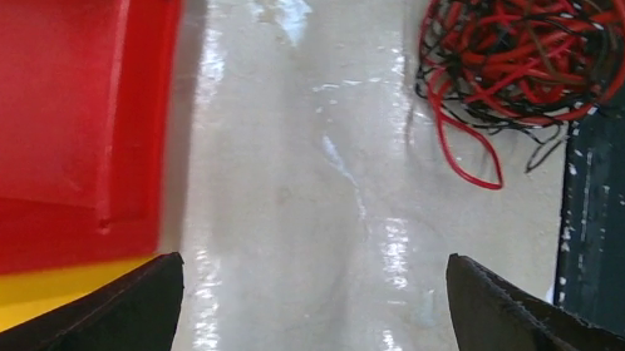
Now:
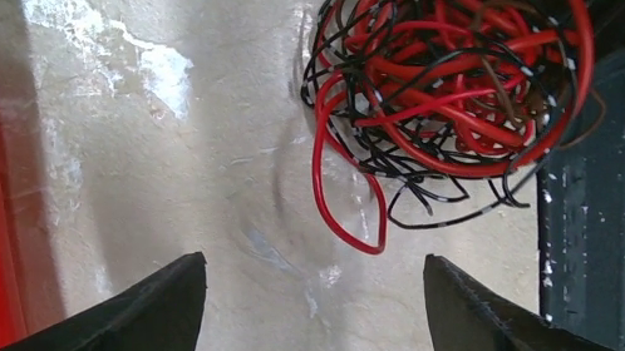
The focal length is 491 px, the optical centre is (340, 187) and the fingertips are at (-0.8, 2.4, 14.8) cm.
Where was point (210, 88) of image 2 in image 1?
[319, 29]
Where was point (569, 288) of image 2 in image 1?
[584, 258]
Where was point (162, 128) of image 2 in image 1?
[281, 50]
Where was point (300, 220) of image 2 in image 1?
[366, 140]
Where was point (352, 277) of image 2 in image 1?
[397, 197]
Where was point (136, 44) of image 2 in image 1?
out of view
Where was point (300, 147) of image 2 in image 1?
[375, 85]
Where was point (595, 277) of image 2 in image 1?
[611, 254]
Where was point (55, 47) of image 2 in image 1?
out of view
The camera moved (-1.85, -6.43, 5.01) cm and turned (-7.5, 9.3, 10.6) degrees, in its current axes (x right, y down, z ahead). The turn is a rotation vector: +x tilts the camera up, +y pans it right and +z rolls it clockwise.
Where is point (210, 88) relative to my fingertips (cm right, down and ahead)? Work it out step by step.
Match in image 1: (319, 29)
Lens distortion: small
Corrected for the turn = (319, 29) rotated by (7.5, -9.3, -10.6) degrees = (197, -36)
Disparity in y = -36 - 88 = -124 px
Pixels from centre = -36 - 187 = -223 px
Depth = (focal length * move down - pixels from centre * move ahead) / disparity = (491 * (-6.43) - (-223) * 5.01) / (-124) = (-3157.13 - (-1117.23)) / (-124) = -2039.9 / (-124) = 16.5 cm
Right of the camera = (x - centre x) * depth / focal length = (210 - 340) * 16.5 / 491 = -4.4 cm
Down from the camera = (y - centre y) * depth / focal length = (88 - 187) * 16.5 / 491 = -3.3 cm
From the fingertips = (right, down, depth) - fingertips = (-4.4, -3.3, 16.5) - (-0.8, 2.4, 14.8) = (-3.6, -5.7, 1.7) cm
Between the fingers? no
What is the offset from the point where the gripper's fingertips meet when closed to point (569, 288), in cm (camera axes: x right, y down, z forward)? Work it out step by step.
Match in image 1: (584, 258)
Lens distortion: small
Corrected for the turn = (584, 258) rotated by (7.5, -9.3, -10.6) degrees = (493, 155)
Disparity in y = 155 - 288 = -133 px
Pixels from centre = 155 - 187 = -32 px
Depth = (focal length * move down - pixels from centre * move ahead) / disparity = (491 * (-6.43) - (-32) * 5.01) / (-133) = (-3157.13 - (-160.32)) / (-133) = -2996.81 / (-133) = 22.5 cm
Right of the camera = (x - centre x) * depth / focal length = (569 - 340) * 22.5 / 491 = 10.5 cm
Down from the camera = (y - centre y) * depth / focal length = (288 - 187) * 22.5 / 491 = 4.6 cm
From the fingertips = (right, down, depth) - fingertips = (10.5, 4.6, 22.5) - (-0.8, 2.4, 14.8) = (11.3, 2.2, 7.7) cm
Between the fingers? no
